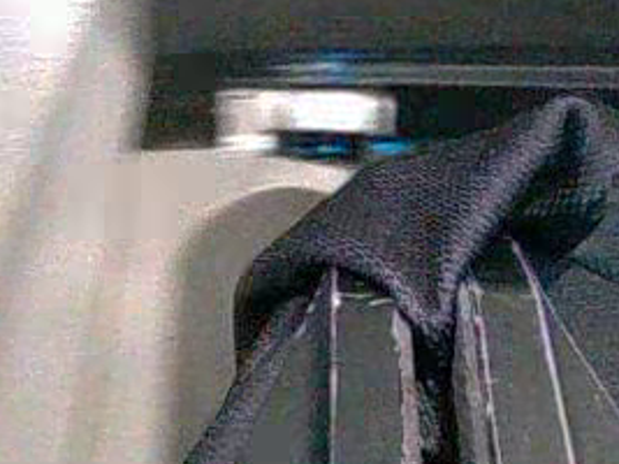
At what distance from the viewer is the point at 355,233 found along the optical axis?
96 millimetres

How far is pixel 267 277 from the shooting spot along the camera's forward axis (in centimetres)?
10.2

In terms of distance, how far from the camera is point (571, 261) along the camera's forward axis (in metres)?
0.125

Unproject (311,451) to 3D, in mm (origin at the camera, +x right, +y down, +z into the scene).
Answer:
(0, 16, 74)

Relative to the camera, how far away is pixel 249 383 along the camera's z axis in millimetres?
89

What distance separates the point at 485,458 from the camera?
0.073 metres

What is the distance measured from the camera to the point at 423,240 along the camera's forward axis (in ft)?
0.303

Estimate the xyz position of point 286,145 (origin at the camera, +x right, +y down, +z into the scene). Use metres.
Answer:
(-0.006, -0.023, 0.242)

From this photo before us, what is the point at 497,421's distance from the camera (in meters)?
0.075

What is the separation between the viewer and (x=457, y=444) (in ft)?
0.261

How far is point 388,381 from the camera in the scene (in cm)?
7.9

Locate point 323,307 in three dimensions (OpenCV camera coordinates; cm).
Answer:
(0.1, 0.7, 8.8)
